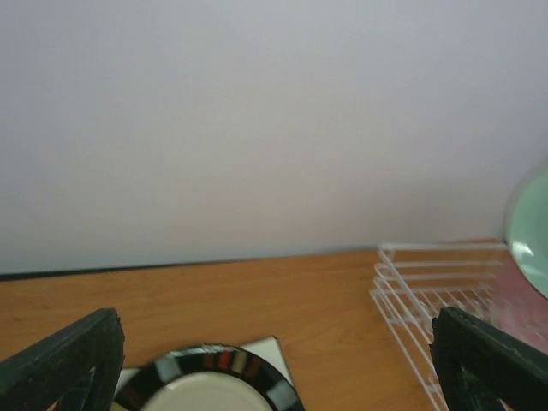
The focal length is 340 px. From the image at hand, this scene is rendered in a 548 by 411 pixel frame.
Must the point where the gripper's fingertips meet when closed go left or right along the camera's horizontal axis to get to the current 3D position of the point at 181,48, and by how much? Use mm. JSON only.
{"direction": "left", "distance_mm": 113}

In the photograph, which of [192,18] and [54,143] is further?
[54,143]

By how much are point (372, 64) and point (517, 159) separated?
0.463 m

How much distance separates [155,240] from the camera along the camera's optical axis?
22.32 inches

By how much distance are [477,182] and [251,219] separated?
0.513m

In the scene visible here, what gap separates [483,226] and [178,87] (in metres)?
0.792

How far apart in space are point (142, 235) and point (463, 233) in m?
0.743

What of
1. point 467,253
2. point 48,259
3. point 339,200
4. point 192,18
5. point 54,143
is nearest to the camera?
point 192,18

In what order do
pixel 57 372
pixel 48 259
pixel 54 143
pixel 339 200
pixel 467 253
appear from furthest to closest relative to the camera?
pixel 467 253 → pixel 339 200 → pixel 48 259 → pixel 54 143 → pixel 57 372

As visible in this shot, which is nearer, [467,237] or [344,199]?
[344,199]

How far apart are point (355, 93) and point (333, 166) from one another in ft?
0.420

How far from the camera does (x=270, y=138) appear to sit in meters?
0.523

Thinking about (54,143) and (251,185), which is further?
(251,185)

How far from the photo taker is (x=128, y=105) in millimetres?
437

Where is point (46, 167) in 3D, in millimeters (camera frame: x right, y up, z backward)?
(-305, 53, -451)

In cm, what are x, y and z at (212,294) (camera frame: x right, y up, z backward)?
(-9.5, -14.3, -54.7)

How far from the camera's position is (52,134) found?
1.413 feet

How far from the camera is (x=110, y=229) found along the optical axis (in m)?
0.531

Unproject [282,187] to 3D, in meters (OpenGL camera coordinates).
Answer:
(0.019, 0.034, -0.582)

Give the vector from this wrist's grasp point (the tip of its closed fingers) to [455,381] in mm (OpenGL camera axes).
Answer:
(44, -8, 13)

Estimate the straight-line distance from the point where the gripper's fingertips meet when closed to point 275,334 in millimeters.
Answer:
436

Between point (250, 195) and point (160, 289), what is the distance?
0.692ft

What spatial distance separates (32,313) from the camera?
17.94 inches

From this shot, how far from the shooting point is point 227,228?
598 mm

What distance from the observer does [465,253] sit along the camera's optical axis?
79.2 cm

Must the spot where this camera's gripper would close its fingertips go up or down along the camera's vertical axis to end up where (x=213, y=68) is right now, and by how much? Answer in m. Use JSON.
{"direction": "up", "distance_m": 0.218}

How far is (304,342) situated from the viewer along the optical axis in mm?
499
